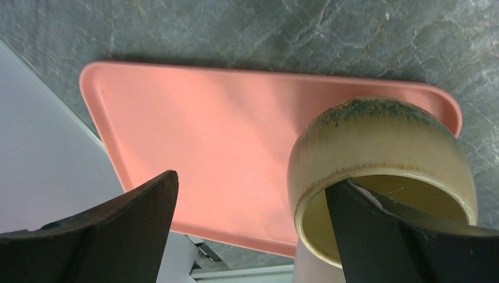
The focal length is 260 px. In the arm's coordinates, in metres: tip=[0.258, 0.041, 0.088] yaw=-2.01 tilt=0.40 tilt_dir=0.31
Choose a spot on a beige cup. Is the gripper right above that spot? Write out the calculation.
Beige cup: pixel (376, 141)
Where the gripper would land: (275, 115)
Offset right in the picture ≈ 0.062 m
Offset up in the picture ≈ 0.033 m, after correcting for the viewing angle (in raw pixels, the point is below the landing spot)
Picture right, in the arm's axes = (cos(yaw), sin(yaw)) = (cos(-2.01), sin(-2.01)) = (-0.425, -0.905)
Picture up, in the arm's axes = (-sin(yaw), cos(yaw)) = (0.905, -0.425)
Move = offset right * picture right + offset up * picture up = 0.062 * (-0.425, -0.905) + 0.033 * (0.905, -0.425) = (0.004, -0.070) m
Target = tip + move = (0.258, 0.041) + (0.004, -0.070) = (0.262, -0.029) m
Distance to move = sqrt(0.004^2 + (-0.070)^2) = 0.070 m
Lined up (within 0.02 m)? 0.070 >= 0.02, so no
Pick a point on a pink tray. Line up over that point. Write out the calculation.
Pink tray: pixel (208, 123)
Where the gripper would land: (275, 115)
Offset right in the picture ≈ -0.061 m
Offset up in the picture ≈ -0.016 m
Picture right, in the arm's axes = (cos(yaw), sin(yaw)) = (cos(-2.01), sin(-2.01)) = (-0.425, -0.905)
Picture up, in the arm's axes = (-sin(yaw), cos(yaw)) = (0.905, -0.425)
Move = offset right * picture right + offset up * picture up = -0.061 * (-0.425, -0.905) + (-0.016) * (0.905, -0.425) = (0.011, 0.062) m
Target = tip + move = (0.258, 0.041) + (0.011, 0.062) = (0.269, 0.103) m
Distance to move = sqrt(0.011^2 + 0.062^2) = 0.063 m
Lined up before moving (within 0.02 m)? 0.063 >= 0.02, so no
